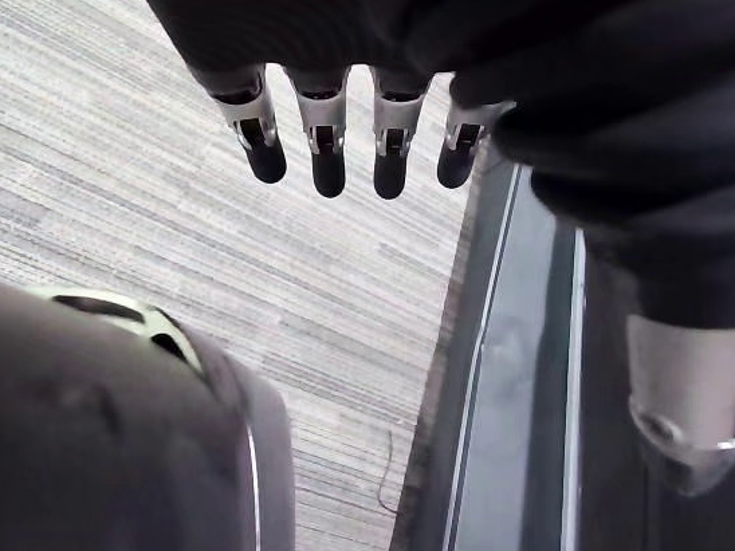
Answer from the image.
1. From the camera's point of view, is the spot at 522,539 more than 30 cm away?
Yes.
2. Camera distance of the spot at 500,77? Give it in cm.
6.2 cm.
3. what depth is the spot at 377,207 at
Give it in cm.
69.3 cm.
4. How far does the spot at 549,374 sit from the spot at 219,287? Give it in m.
0.467 m.
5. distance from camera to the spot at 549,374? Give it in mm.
561 mm.
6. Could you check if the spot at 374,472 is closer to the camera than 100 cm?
Yes.
